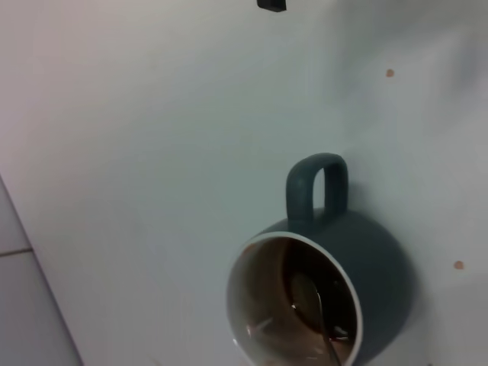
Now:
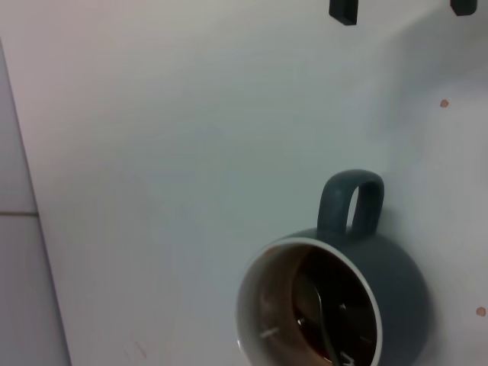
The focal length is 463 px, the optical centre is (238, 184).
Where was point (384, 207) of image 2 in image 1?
[352, 184]
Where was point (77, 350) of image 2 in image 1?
out of view
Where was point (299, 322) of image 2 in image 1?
[294, 307]
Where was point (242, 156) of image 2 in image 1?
[213, 158]
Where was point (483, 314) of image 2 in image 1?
[461, 267]
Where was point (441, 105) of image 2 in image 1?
[387, 75]
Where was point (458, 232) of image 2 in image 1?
[424, 195]
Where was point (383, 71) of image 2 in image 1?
[328, 53]
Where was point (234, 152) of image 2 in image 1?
[204, 156]
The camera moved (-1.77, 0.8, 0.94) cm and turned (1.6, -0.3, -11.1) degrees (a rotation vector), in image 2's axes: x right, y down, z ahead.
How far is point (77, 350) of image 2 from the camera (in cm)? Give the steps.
Match in image 1: out of view, so can't triangulate
Depth ≈ 44.1 cm
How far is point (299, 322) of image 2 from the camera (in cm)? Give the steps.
Match in image 1: (294, 307)
Lens distortion: small
Without the rotation = (294, 307) rotated by (-1.6, 0.3, 11.1) degrees = (271, 330)
Parallax in x = 271 - 299 = -28 px
Pixels from centre = 271 - 238 = 33 px
Depth = (focal length × move right - pixels from centre × move ahead) / parallax = (463 × (-1.77) - 33 × 0.94) / (-28) = (-819.51 - 31.02) / (-28) = -850.53 / (-28) = 30.4 cm
